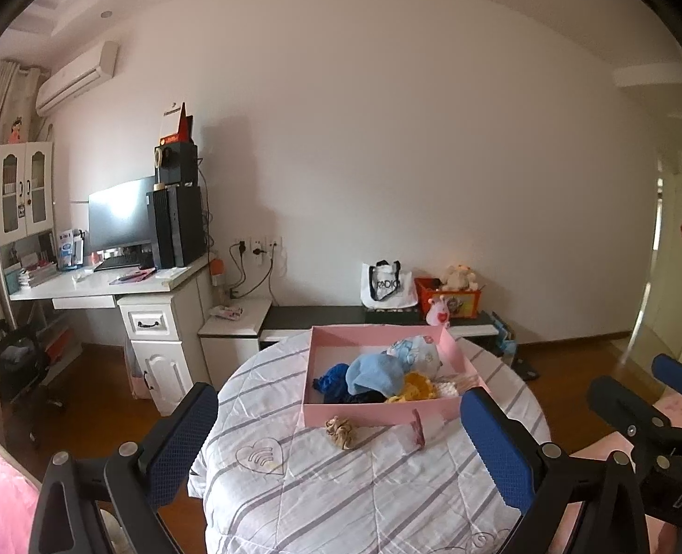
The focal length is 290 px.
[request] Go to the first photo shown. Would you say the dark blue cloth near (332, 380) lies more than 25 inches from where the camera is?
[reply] no
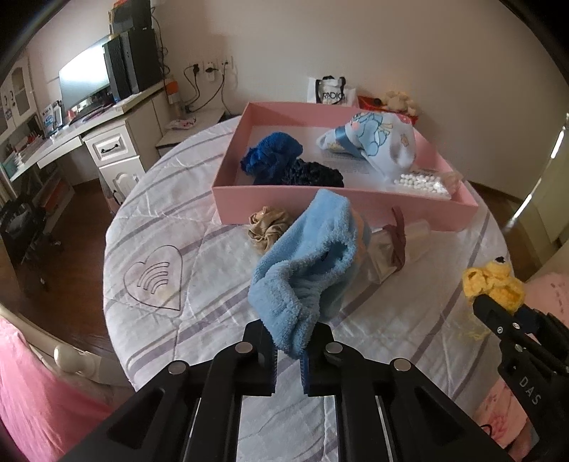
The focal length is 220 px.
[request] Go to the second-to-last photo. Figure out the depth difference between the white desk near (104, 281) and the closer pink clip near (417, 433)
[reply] 28.8 inches
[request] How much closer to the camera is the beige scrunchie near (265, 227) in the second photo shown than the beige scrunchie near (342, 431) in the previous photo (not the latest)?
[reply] 7.1 inches
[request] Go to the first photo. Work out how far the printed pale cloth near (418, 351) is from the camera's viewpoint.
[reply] 18.5 inches
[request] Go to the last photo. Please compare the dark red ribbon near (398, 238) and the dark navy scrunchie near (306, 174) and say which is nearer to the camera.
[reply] the dark red ribbon
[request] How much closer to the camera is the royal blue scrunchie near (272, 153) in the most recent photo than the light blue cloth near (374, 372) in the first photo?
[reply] 7.4 inches
